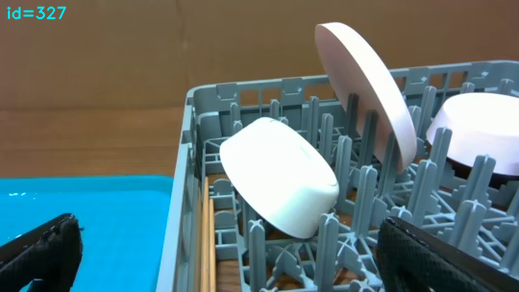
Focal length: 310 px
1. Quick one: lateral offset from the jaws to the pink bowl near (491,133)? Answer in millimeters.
264 mm to the right
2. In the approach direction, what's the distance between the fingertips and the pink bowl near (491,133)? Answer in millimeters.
206 mm
